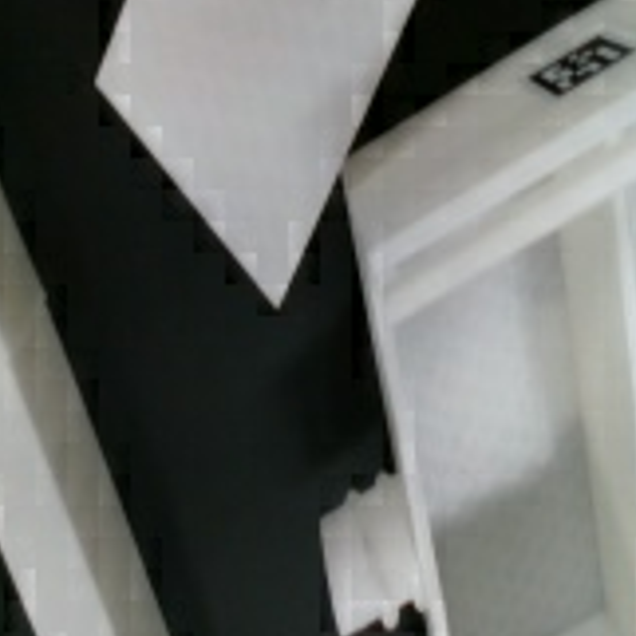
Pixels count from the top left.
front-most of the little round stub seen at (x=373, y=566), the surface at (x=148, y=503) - the little round stub seen at (x=373, y=566)
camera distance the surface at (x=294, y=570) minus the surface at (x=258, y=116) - 5.8cm
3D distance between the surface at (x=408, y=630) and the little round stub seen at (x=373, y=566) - 5.6cm
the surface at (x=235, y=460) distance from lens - 21.0cm
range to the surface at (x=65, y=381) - 19.4cm
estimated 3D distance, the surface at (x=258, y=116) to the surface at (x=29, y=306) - 8.0cm
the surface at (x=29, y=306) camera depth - 18.5cm
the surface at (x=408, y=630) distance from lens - 22.8cm
